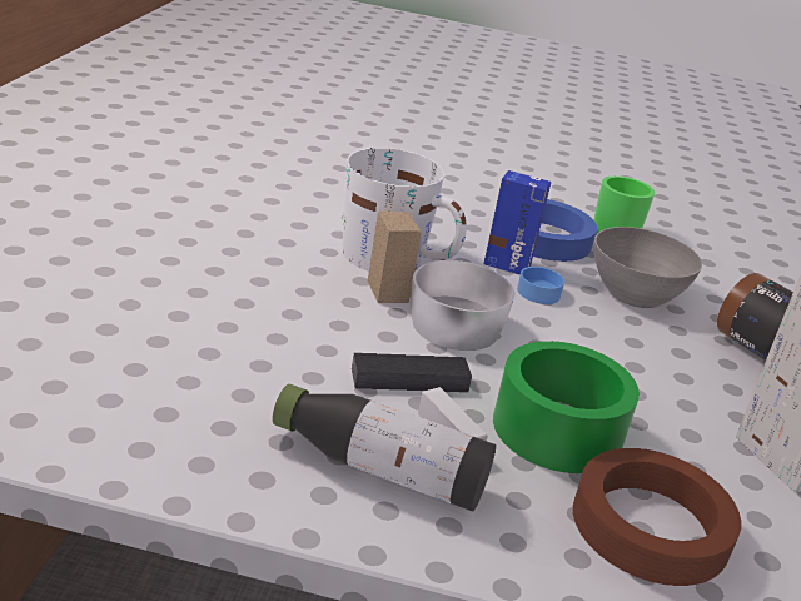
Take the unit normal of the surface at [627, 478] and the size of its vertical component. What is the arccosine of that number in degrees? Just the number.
90
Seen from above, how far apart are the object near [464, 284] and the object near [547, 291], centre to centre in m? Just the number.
0.117
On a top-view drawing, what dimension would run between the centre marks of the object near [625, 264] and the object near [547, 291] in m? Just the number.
0.101
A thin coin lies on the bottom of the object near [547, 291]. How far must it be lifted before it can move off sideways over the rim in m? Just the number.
0.013
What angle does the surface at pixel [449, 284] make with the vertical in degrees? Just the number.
9
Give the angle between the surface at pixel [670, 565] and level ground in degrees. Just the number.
90
